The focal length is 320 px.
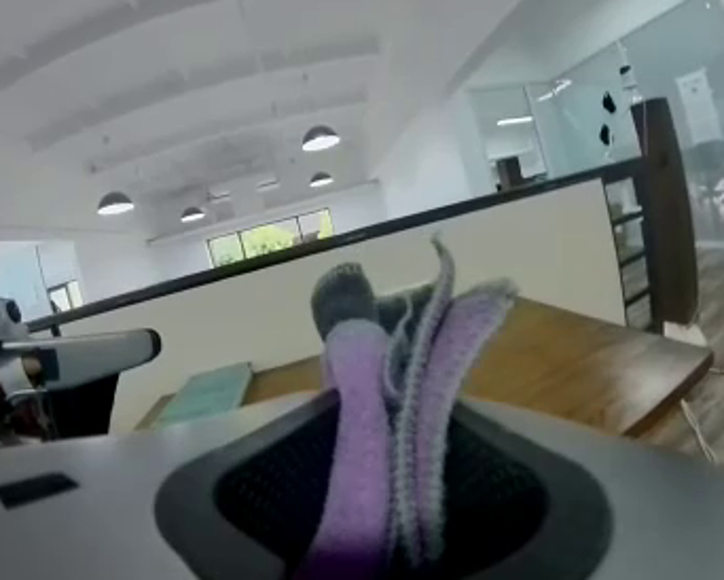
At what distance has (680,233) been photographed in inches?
42.89

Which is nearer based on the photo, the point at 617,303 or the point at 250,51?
the point at 617,303

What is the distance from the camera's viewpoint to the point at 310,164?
235.57 inches

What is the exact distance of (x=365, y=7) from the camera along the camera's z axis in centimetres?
291.5

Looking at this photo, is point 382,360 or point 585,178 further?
point 585,178

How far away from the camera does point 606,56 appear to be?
2374mm

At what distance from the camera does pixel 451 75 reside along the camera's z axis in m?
2.422

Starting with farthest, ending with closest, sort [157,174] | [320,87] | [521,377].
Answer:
[157,174] → [320,87] → [521,377]

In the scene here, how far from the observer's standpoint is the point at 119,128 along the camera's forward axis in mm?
3533

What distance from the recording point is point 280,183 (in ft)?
19.622

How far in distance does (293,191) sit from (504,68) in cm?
436.7

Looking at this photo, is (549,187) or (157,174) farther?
(157,174)

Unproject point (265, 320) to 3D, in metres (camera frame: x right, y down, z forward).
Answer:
(-0.249, 0.083, 0.826)

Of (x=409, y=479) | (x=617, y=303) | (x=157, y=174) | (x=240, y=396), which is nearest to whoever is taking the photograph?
(x=409, y=479)

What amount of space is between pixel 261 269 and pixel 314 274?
13.6cm

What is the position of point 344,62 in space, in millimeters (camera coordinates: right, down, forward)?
(-325, -3256, 3874)

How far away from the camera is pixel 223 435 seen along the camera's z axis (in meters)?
0.080

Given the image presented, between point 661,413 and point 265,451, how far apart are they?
19.38 inches

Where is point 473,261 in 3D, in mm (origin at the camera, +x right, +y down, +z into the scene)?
(319, -77, 877)

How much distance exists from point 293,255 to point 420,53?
128.75 inches

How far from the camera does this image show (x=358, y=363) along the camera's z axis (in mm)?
102

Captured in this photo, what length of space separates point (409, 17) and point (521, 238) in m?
3.372

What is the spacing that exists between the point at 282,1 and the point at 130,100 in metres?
2.373
